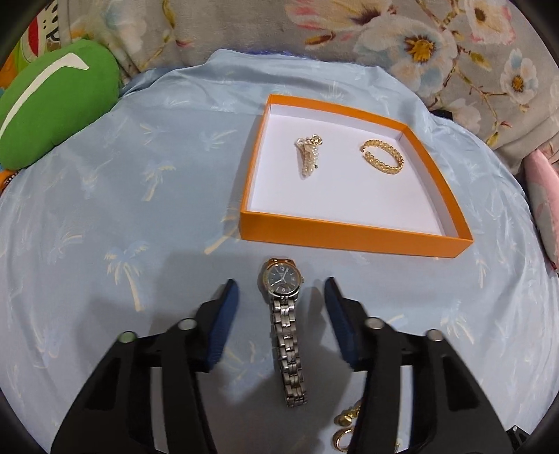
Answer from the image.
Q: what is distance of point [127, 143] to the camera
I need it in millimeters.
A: It's about 196 mm away.
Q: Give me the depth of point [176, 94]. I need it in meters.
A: Somewhere near 0.271 m.
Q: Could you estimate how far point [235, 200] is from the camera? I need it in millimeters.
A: It's about 169 mm away.
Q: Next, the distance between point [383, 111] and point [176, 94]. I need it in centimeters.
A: It comes to 33.7 cm.
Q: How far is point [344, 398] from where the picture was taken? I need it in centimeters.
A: Roughly 9.1 cm from the viewpoint.
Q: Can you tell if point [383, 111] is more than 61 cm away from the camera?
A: no
